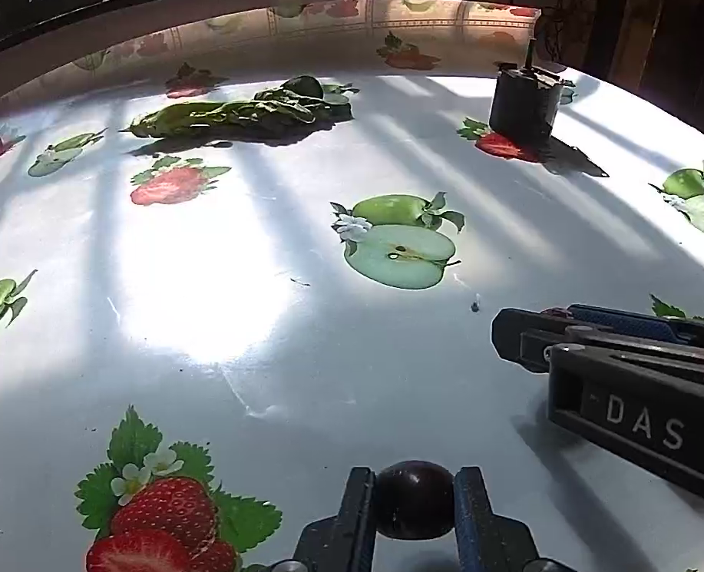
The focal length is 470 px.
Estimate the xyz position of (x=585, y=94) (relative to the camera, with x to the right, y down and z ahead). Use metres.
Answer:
(0.257, -0.231, 0.466)

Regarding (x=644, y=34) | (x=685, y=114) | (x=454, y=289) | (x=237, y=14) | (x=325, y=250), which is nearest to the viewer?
(x=454, y=289)

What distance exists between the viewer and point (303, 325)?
20.9 cm

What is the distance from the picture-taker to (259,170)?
32.5 cm

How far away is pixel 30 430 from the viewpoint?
167mm

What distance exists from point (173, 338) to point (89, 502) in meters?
0.084

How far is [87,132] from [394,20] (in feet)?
1.289

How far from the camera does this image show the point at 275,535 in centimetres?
13.7

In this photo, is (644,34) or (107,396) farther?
(644,34)

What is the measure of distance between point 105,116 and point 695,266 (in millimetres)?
582

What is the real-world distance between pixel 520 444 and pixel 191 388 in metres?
0.133

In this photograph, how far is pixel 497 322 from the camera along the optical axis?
0.168 m

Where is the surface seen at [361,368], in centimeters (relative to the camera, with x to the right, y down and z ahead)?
(0.4, 3.4, 19.0)

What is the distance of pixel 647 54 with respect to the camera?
3.203 feet

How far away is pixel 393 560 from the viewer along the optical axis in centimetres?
13.0

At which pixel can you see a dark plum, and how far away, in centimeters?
[414,510], 10.6 centimeters

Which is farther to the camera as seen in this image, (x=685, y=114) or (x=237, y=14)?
(x=685, y=114)

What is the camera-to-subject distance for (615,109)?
0.427 meters
